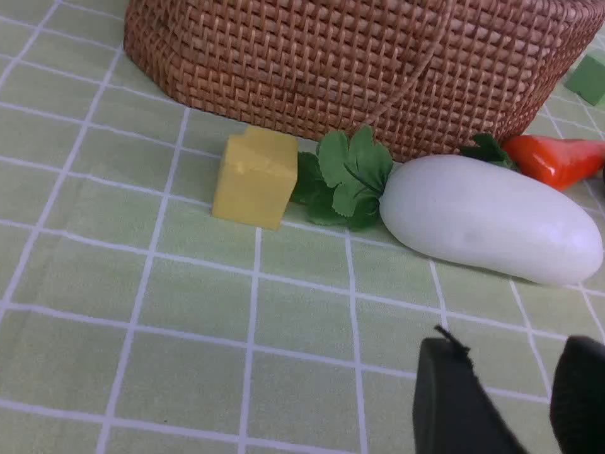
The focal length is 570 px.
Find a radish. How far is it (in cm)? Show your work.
Pixel: (489, 218)
Edges: (436, 257), (465, 158)
Span in pixels = √((465 − 436)² + (257 − 158)²) = 103 px
Real span ≈ 5.2 cm
Distance from the camera = focal length × real span / span in pixels = 570 × 5.2 / 103 = 28.8 cm
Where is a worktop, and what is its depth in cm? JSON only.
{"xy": [70, 283], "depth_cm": 21.8}
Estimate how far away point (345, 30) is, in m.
0.284
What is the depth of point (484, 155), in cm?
32.6
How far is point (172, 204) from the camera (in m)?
0.268
